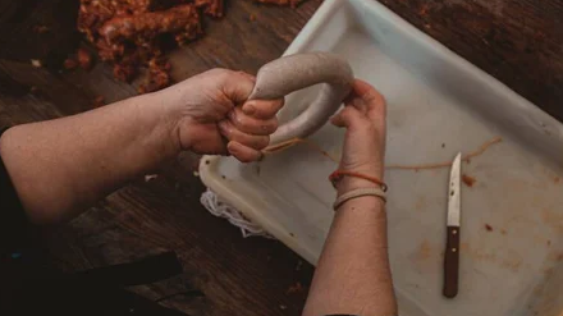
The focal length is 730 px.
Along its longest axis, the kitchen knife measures 179 millimetres.
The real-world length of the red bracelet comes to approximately 69 millimetres.
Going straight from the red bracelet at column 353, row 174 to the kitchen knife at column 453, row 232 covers 179 millimetres.
